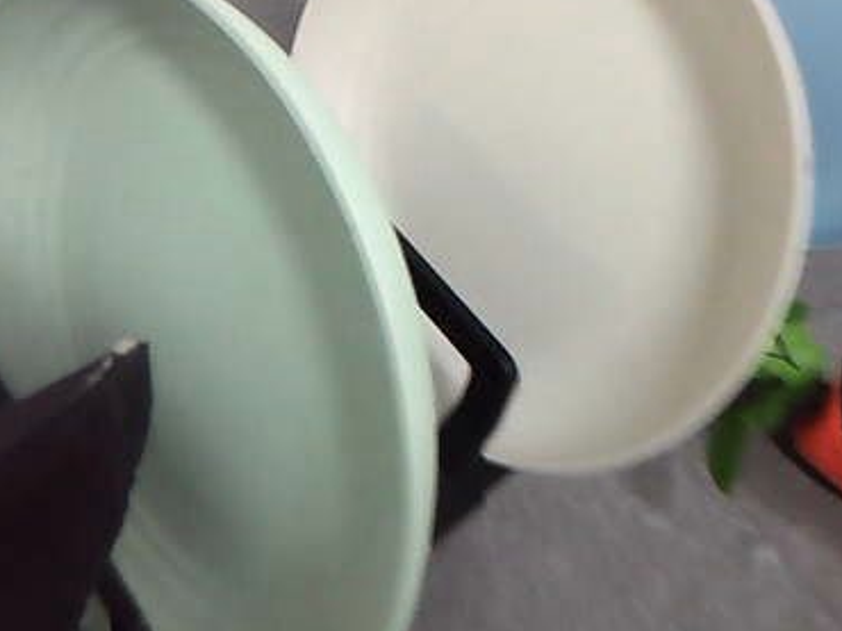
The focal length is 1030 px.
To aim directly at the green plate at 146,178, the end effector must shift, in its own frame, down.
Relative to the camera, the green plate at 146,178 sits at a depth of 29 cm.
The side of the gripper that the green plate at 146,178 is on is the left.
